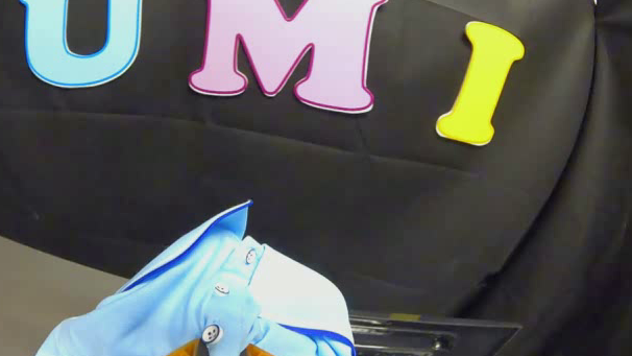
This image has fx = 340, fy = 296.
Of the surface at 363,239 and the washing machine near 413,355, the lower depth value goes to the washing machine near 413,355.
